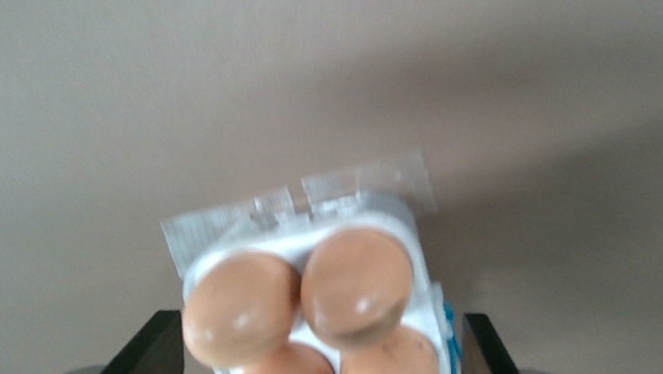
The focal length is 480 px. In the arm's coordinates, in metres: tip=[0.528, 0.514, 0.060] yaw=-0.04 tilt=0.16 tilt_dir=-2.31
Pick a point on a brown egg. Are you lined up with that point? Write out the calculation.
Brown egg: at (240, 309)
Spot straight below the gripper: (326, 323)
Offset right in the image: about -0.028 m
Offset up in the image: about 0.007 m
Image right, in the arm's axes = (cos(yaw), sin(yaw)) = (cos(-0.04), sin(-0.04)) = (0.999, -0.040)
Image up, in the arm's axes = (-sin(yaw), cos(yaw)) = (0.040, 0.999)
Move = offset right * image right + offset up * image up = -0.028 * (0.999, -0.040) + 0.007 * (0.040, 0.999) = (-0.028, 0.008) m
Goal = tip + move = (0.528, 0.514) + (-0.028, 0.008) = (0.500, 0.522) m
Distance to move = sqrt((-0.028)^2 + 0.008^2) = 0.029 m
Lined up (within 0.02 m)? 0.029 >= 0.02, so no
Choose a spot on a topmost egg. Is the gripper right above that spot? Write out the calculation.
Topmost egg: at (356, 286)
Spot straight below the gripper: (326, 323)
Offset right in the image: about 0.010 m
Offset up in the image: about 0.015 m
Image right, in the arm's axes = (cos(yaw), sin(yaw)) = (cos(-0.04), sin(-0.04)) = (0.999, -0.040)
Image up, in the arm's axes = (-sin(yaw), cos(yaw)) = (0.040, 0.999)
Move = offset right * image right + offset up * image up = 0.010 * (0.999, -0.040) + 0.015 * (0.040, 0.999) = (0.011, 0.015) m
Goal = tip + move = (0.528, 0.514) + (0.011, 0.015) = (0.539, 0.529) m
Distance to move = sqrt(0.011^2 + 0.015^2) = 0.019 m
Lined up (within 0.02 m)? 0.019 < 0.02, so yes
